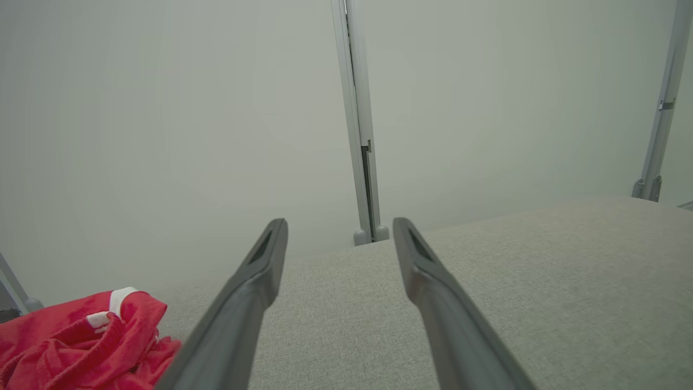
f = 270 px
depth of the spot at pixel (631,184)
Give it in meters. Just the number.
0.923

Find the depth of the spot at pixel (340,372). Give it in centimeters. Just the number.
24.1

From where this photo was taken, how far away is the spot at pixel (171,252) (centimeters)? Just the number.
73.8

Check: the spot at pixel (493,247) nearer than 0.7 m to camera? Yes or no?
Yes

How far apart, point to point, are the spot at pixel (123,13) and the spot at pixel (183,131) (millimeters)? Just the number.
269

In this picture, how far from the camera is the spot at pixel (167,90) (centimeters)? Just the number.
60.9

